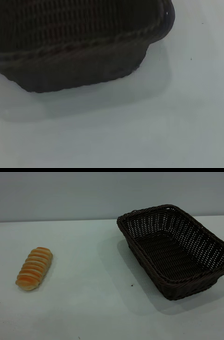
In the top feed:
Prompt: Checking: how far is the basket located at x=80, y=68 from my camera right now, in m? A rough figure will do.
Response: It's about 0.44 metres away.

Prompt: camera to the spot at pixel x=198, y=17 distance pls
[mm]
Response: The camera is 578 millimetres from the spot at pixel x=198, y=17.

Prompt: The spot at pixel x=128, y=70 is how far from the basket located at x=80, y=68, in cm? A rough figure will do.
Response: Estimated: 7 centimetres.

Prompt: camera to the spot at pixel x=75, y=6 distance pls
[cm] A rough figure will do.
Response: Maybe 56 centimetres.

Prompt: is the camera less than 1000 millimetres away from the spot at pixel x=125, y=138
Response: Yes.

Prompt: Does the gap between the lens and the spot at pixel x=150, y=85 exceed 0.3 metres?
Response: Yes.

